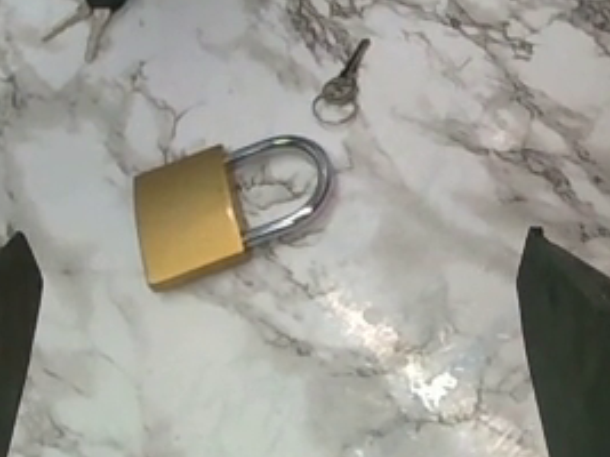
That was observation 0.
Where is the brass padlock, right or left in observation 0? left
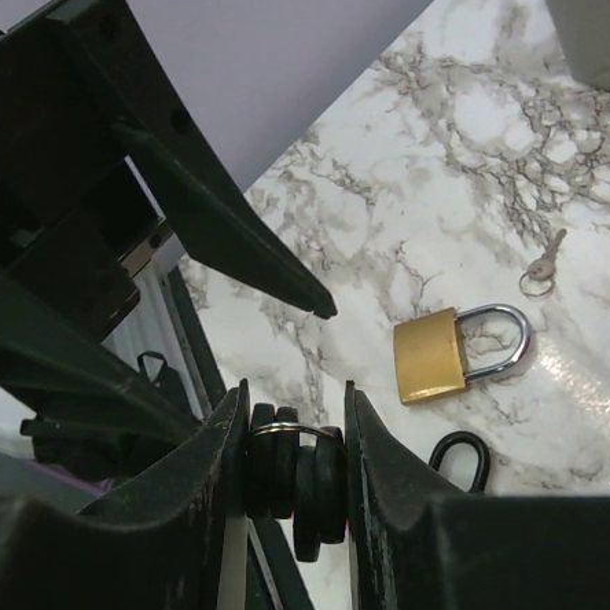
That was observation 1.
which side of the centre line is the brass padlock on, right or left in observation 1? right
